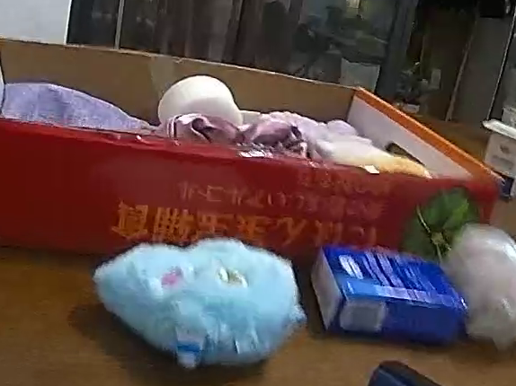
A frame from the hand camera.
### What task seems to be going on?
Possibly sorting items into or out of a box

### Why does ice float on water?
Ice is less dense than liquid water.

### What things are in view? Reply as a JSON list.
["cardboard box", "fluffy plush toy", "small blue pack", "green leaf-like item", "translucent whitish bundle", "round white object", "purple cloth-like item", "wooden table"]

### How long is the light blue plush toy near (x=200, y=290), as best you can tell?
Approx. 3.3 inches.

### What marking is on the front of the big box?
It has orange Japanese writing that appears upside down.

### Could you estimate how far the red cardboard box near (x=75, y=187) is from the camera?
Approx. 13.0 inches.

